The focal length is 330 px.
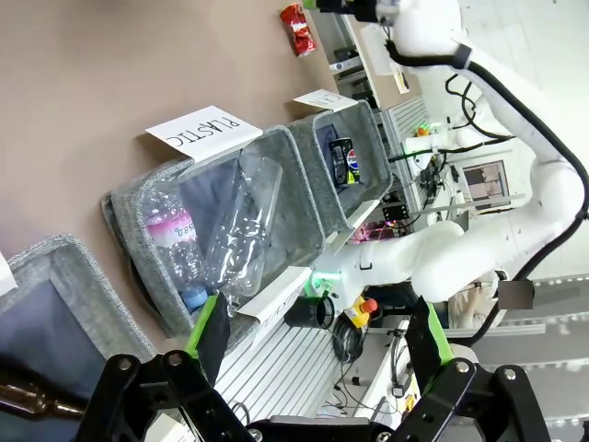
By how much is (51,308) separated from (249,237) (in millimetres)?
328

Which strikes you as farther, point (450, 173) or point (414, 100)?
point (450, 173)

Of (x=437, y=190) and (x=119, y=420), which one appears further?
(x=437, y=190)

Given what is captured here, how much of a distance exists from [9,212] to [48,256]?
0.068 metres

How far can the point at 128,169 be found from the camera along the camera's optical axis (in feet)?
1.276

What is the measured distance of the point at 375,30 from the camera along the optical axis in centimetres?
167.8

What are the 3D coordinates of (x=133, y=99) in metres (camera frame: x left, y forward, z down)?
(0.220, 0.398, -0.172)

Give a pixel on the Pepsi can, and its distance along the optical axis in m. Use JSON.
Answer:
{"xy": [342, 161], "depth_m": 0.763}

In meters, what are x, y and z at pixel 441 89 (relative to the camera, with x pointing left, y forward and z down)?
(-1.286, 2.572, -1.195)

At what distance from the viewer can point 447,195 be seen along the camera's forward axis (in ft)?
7.395

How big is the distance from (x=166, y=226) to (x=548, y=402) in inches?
121.26

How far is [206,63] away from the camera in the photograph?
504 millimetres

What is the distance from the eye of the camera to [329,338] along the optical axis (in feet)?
3.126

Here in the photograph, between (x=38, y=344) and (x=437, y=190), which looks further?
(x=437, y=190)

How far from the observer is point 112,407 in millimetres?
80

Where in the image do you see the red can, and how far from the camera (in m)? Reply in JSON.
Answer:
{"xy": [296, 28], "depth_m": 0.680}

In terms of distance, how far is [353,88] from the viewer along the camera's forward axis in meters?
1.866

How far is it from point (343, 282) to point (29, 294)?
728 mm

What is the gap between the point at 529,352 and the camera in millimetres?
2399
